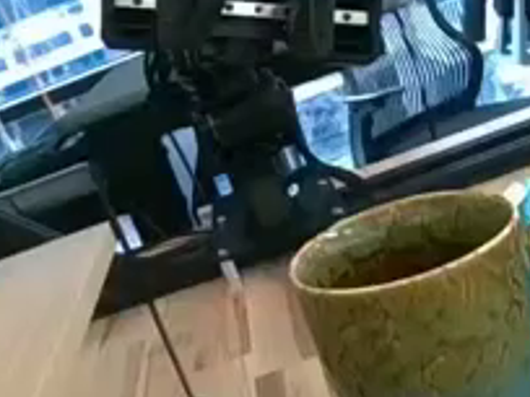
**Question:** what depth is pixel column 27, row 281 at
Measure in cm.
**Answer:** 38 centimeters

**Question:** Determine whether pixel column 398, row 359 is positioned at a distance of less than 40 centimeters from the camera. (yes/no)
**Answer:** yes

**Question:** Give the depth of pixel column 45, row 87 relative to the camera. Measure in cm.
**Answer:** 366 centimeters

